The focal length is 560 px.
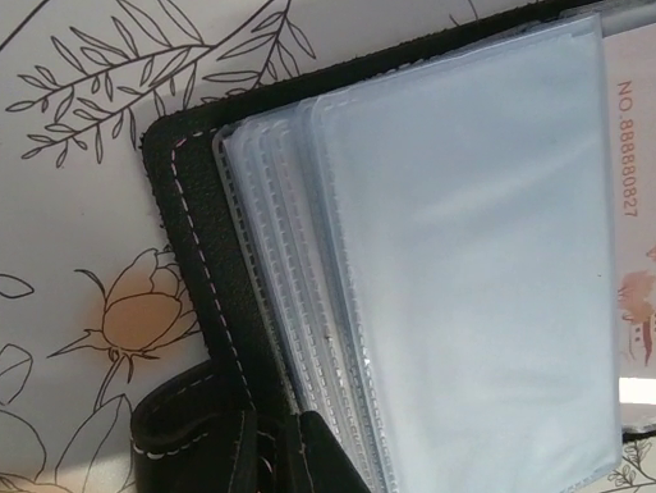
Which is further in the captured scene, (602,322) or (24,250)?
(602,322)

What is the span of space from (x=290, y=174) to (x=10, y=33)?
0.044m

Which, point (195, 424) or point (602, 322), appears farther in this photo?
point (602, 322)

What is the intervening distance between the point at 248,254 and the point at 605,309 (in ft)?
0.238

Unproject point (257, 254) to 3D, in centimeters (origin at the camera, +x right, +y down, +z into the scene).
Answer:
(-1.2, 0.1, 8.9)

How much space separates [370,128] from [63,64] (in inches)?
1.81

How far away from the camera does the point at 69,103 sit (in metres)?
0.076

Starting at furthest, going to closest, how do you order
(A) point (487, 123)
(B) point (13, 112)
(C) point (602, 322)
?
(C) point (602, 322) > (A) point (487, 123) > (B) point (13, 112)

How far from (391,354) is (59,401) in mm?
56

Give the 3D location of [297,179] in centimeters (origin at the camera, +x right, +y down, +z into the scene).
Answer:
(-0.5, -1.0, 8.5)

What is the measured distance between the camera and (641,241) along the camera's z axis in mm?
115

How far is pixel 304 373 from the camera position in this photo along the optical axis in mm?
94

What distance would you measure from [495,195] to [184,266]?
0.177 ft

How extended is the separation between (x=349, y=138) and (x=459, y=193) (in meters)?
0.022

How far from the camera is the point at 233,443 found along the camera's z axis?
3.06 inches

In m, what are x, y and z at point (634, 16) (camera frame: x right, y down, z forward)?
(0.055, -0.042, 0.106)

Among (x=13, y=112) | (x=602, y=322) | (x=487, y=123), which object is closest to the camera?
(x=13, y=112)

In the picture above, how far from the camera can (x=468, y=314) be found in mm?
101

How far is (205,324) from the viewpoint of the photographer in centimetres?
9.2

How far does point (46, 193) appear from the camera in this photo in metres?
0.078

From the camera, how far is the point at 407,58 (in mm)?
99

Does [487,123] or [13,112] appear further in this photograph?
[487,123]

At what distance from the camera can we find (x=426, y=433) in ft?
0.339
